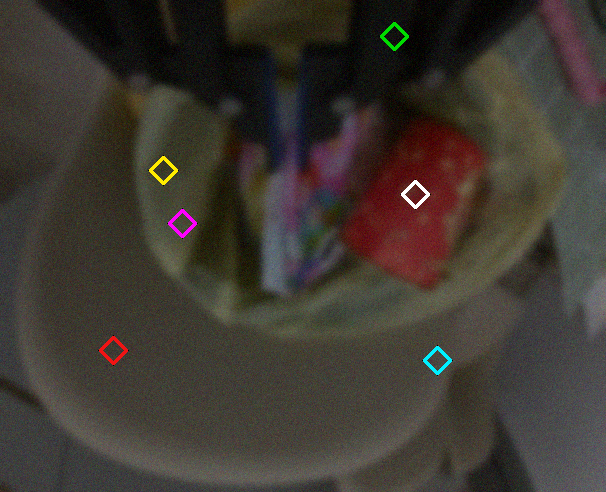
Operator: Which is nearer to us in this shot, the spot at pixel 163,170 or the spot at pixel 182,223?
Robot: the spot at pixel 163,170
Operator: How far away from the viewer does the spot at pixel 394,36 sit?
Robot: around 5.2 centimetres
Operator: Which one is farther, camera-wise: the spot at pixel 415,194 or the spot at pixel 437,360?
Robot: the spot at pixel 437,360
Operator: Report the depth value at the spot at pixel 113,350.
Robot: around 15.8 centimetres
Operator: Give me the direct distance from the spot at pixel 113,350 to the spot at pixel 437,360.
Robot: around 24.3 centimetres
